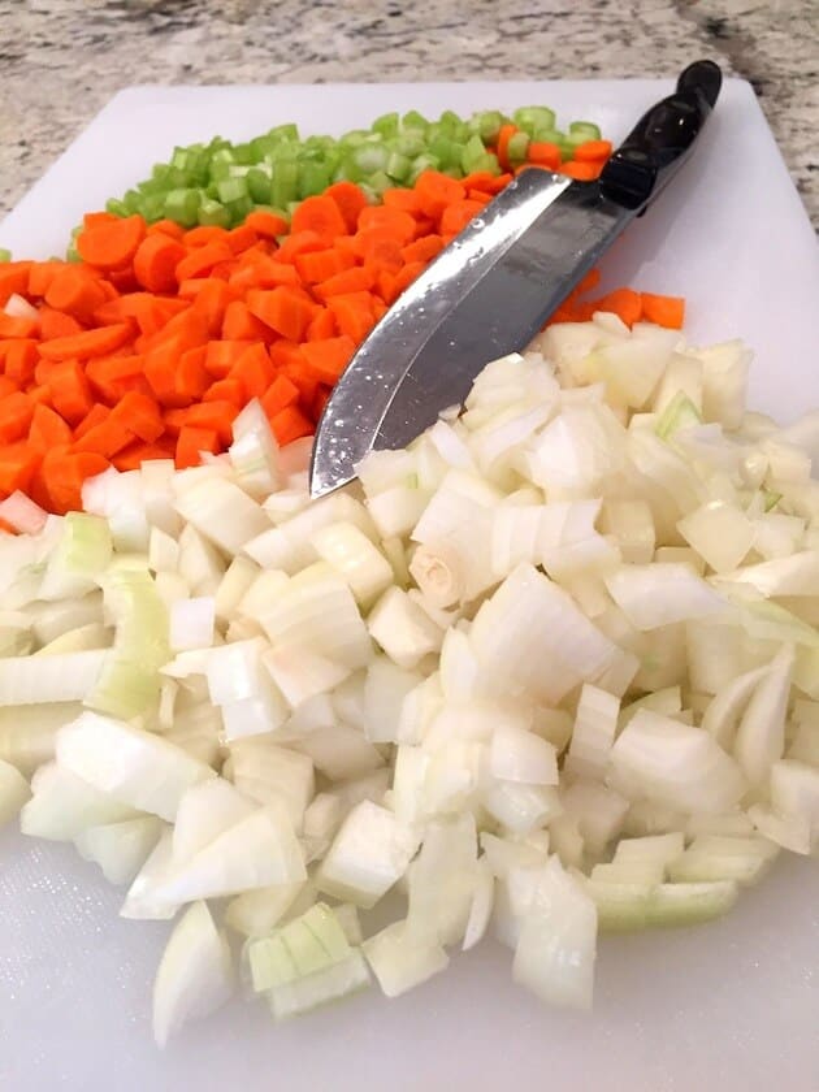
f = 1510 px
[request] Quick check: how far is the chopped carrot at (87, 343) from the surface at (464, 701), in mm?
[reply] roughly 211 millimeters
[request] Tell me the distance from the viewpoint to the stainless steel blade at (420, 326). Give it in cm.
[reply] About 51.9 centimeters.
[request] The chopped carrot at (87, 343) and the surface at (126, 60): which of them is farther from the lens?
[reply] It would be the surface at (126, 60).
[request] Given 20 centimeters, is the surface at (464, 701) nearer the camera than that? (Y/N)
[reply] N
